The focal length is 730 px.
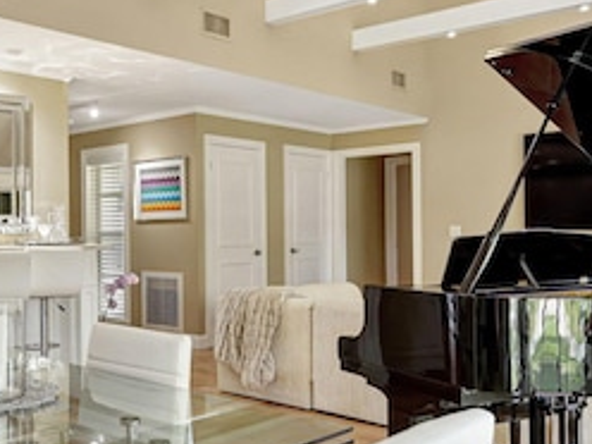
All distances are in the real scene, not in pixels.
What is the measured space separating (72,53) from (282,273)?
3955 millimetres

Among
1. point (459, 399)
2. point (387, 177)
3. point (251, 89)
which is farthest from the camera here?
point (387, 177)

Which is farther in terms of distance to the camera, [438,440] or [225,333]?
[225,333]

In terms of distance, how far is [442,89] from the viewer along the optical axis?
8.37m

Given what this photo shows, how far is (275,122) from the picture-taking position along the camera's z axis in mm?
8091

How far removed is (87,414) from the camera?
1.88 meters

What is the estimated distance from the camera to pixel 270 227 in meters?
7.97

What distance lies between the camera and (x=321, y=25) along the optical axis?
6677mm

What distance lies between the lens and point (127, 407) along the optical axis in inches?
77.7

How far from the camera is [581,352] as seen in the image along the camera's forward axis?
8.14 feet

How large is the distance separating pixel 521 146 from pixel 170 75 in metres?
3.85

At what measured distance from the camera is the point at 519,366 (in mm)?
2459

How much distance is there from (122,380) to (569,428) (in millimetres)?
1856

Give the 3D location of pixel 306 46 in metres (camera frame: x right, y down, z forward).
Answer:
(0.05, -1.51, 6.46)

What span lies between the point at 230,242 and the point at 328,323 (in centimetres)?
314

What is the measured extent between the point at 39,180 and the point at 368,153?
4491 millimetres

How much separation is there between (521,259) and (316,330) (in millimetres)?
1326

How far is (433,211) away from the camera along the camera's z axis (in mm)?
8389

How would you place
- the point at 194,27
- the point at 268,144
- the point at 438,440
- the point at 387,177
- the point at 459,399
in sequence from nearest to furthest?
the point at 438,440 < the point at 459,399 < the point at 194,27 < the point at 268,144 < the point at 387,177

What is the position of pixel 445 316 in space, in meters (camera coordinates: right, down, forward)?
(0.48, 0.32, 2.60)

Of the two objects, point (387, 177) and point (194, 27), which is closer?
point (194, 27)

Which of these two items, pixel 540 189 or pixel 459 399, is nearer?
pixel 459 399

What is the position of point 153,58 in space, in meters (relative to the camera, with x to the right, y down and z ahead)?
(-1.01, -1.15, 5.05)
